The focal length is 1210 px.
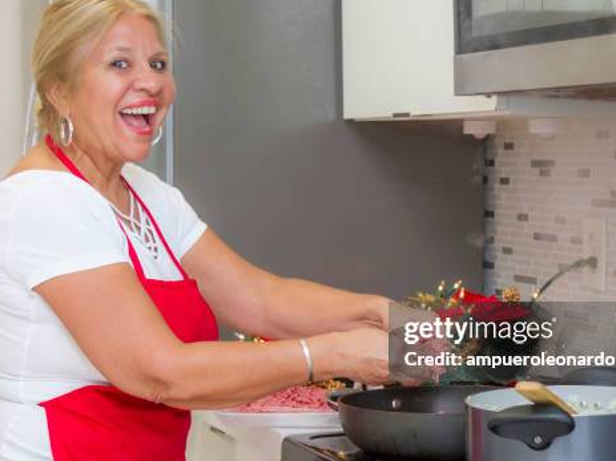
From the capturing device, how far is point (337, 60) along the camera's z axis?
2.64 meters

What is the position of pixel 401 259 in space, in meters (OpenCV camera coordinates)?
(0.21, 0.07, 2.71)

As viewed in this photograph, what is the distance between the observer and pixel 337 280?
267cm

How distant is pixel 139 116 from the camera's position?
6.23 feet

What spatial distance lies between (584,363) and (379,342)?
1.27 feet

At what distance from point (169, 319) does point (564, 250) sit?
939 mm

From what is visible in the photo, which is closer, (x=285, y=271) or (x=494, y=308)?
(x=494, y=308)

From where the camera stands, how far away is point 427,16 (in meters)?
2.28

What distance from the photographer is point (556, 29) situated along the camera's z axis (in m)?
1.85

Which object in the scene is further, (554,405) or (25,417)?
(25,417)

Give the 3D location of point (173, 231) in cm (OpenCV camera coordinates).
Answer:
(-23, 0, 209)

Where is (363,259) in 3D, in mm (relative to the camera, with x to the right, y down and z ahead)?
(124, 65, 2684)

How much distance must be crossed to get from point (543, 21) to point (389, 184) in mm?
865

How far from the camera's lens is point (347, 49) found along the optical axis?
8.56 ft

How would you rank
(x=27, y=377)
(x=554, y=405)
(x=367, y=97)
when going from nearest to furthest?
(x=554, y=405), (x=27, y=377), (x=367, y=97)

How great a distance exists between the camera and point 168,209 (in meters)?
2.08

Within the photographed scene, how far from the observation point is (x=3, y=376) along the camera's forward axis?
179 cm

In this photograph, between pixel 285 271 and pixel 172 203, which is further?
pixel 285 271

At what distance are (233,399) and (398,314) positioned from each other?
442 mm

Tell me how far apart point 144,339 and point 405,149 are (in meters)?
1.18

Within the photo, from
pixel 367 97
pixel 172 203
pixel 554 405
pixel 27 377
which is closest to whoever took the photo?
pixel 554 405

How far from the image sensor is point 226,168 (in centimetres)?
256

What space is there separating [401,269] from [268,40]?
58 cm
